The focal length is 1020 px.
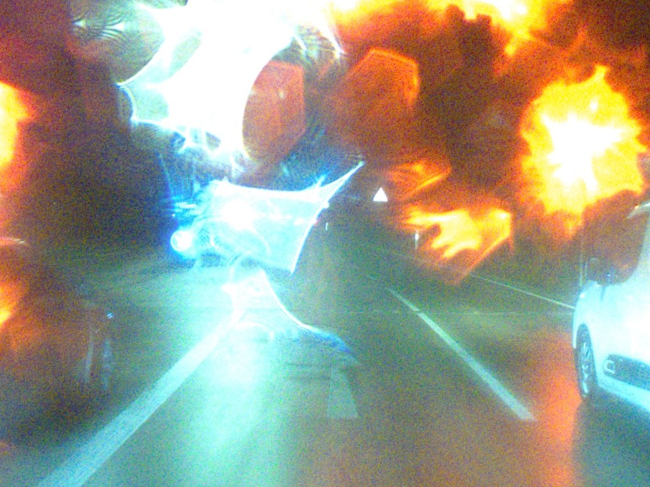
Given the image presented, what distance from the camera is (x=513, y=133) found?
45216 mm

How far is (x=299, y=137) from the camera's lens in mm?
41405

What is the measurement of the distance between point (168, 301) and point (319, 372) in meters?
23.1

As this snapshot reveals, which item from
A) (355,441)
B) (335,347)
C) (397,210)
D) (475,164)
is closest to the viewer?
(355,441)

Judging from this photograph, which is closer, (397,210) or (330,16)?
(330,16)

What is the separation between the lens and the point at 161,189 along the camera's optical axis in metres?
33.1

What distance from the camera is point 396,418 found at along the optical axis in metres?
8.00

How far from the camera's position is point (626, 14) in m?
30.4

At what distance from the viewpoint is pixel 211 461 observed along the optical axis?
22.9 feet

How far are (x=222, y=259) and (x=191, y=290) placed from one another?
4.53 ft

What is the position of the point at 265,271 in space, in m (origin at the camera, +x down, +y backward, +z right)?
(1.07, -41.30, -2.37)

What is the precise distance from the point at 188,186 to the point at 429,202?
92.6 ft

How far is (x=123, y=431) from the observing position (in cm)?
751

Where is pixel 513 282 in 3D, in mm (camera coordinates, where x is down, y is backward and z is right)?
(928, -25196, 4698)

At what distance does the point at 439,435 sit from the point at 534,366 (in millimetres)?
3901

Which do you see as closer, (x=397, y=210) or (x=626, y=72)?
(x=626, y=72)

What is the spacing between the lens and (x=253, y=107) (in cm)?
4093

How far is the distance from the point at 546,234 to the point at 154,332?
13.3 m

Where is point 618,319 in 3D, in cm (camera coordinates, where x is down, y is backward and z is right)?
(58, -800, 234)

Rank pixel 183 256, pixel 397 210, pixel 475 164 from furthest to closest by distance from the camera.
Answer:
pixel 397 210 → pixel 475 164 → pixel 183 256

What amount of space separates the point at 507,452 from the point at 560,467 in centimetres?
44

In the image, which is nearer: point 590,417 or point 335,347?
point 590,417

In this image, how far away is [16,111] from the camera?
12563mm
